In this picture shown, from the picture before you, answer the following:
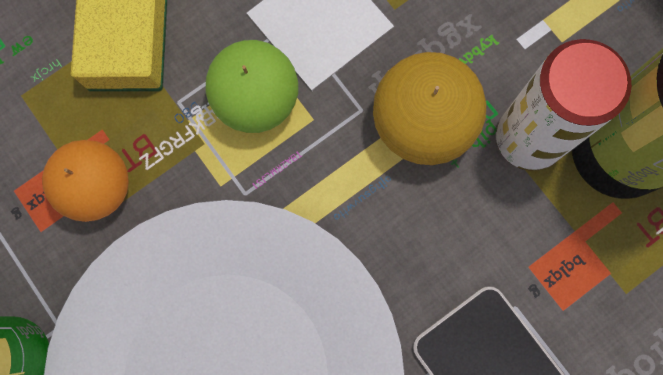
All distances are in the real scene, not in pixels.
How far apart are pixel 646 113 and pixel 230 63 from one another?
271mm

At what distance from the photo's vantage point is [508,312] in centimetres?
50.4

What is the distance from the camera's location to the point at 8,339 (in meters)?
0.453

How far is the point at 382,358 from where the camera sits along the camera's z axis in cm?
49.5

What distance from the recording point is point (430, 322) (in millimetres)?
512

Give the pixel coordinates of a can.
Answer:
[564,104]

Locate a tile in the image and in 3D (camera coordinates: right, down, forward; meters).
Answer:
(320, 33), at (-0.009, -0.123, 0.553)

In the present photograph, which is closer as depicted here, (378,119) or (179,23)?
(378,119)

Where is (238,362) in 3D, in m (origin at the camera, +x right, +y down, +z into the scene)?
(-0.068, 0.127, 0.506)

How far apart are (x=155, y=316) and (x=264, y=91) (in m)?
0.184

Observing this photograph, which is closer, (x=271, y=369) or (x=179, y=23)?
(x=271, y=369)

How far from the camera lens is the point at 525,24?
553 millimetres

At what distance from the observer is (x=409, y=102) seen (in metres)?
0.469

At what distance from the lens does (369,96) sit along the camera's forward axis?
545mm

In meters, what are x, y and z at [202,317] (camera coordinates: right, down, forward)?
(-0.095, 0.096, 0.513)

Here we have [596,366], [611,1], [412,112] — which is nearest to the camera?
[412,112]

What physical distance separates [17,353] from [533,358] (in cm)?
35.3

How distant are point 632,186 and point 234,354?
1.004 ft

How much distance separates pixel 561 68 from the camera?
1.331ft
